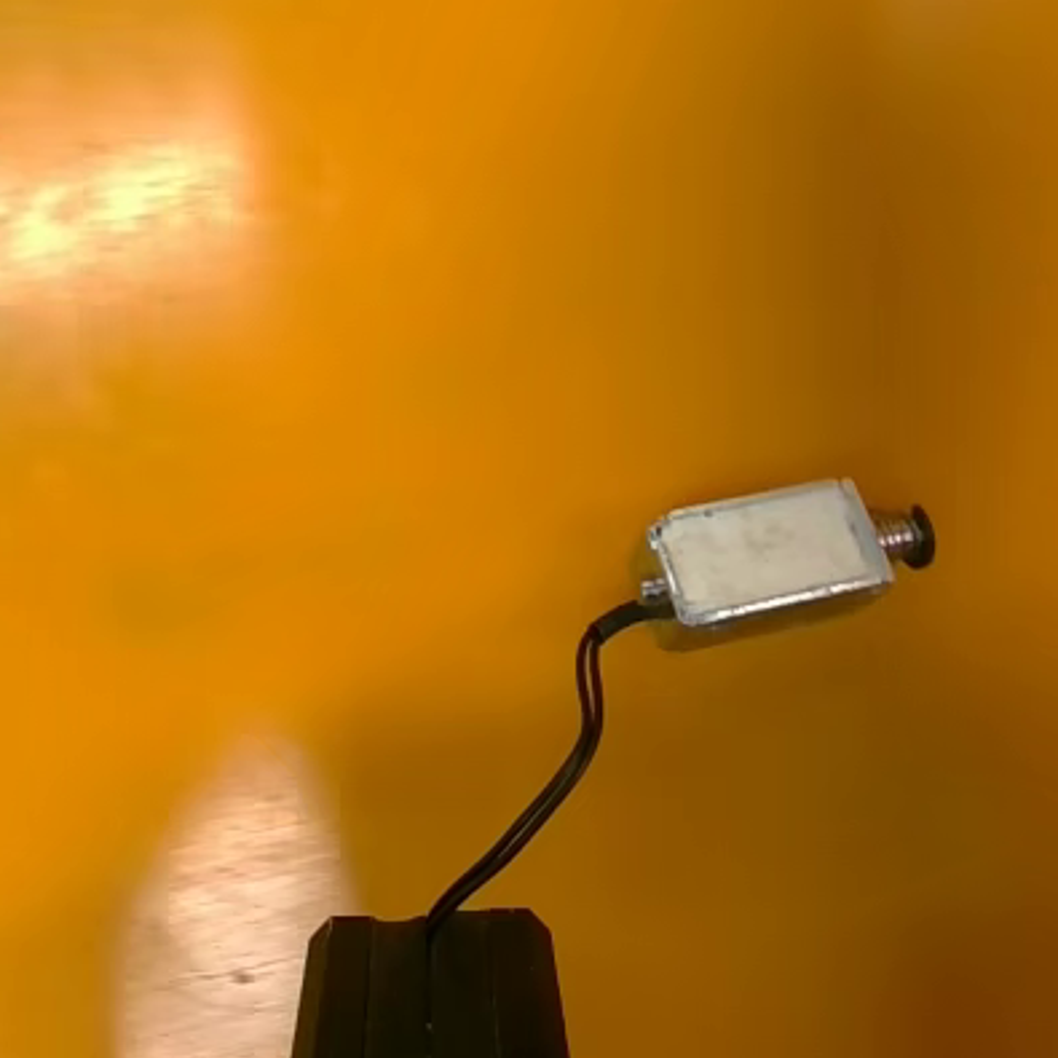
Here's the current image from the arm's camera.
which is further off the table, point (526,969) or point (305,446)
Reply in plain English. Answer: It's point (526,969).
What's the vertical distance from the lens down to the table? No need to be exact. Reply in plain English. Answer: It's 102 millimeters up.
